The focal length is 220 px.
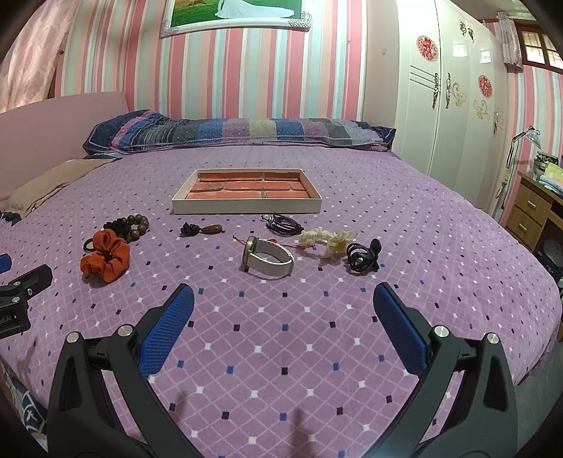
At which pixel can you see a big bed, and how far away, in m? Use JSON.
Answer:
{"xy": [405, 246], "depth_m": 0.361}

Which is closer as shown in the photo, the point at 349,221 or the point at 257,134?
the point at 349,221

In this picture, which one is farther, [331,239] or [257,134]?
[257,134]

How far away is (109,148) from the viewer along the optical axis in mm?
1123

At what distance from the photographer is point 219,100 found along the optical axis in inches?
64.45

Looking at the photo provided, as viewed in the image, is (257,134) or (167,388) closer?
(167,388)

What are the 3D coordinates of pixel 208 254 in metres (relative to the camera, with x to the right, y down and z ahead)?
(-0.115, 0.047, 0.329)

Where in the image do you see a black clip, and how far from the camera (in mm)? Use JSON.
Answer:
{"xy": [362, 259], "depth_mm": 300}

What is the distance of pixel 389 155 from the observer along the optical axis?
4.125 feet

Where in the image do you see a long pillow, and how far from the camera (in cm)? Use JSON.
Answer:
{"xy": [239, 132], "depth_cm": 120.7}

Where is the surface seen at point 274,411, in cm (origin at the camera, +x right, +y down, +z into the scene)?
(-0.6, 16.9, 14.3)

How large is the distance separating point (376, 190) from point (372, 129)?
1077 millimetres

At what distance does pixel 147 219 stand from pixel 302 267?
0.336 meters

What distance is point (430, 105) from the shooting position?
1147 mm

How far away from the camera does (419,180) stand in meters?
0.797

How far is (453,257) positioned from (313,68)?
1.868 m

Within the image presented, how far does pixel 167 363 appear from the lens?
0.170 metres

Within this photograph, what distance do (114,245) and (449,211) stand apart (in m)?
0.846

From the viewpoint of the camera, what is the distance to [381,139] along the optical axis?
4.312 feet

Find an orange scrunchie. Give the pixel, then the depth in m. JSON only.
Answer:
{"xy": [106, 260], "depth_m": 0.258}

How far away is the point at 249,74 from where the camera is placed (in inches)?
60.73

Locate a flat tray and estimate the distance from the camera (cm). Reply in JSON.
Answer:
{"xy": [246, 205], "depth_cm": 45.8}

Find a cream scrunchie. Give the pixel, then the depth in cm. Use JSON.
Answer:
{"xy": [327, 239], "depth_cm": 32.3}
